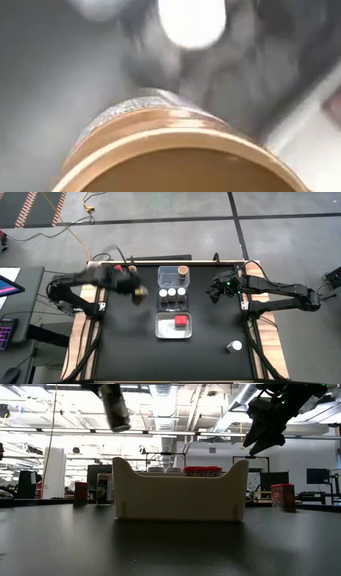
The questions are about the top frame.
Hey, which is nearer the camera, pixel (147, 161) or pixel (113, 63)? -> pixel (147, 161)
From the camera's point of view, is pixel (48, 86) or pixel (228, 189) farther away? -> pixel (48, 86)
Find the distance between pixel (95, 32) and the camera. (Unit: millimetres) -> 389 mm
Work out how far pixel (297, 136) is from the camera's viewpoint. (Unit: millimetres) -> 396 mm
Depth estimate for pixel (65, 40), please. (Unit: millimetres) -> 382 mm
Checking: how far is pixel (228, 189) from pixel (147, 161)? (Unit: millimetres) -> 16 mm
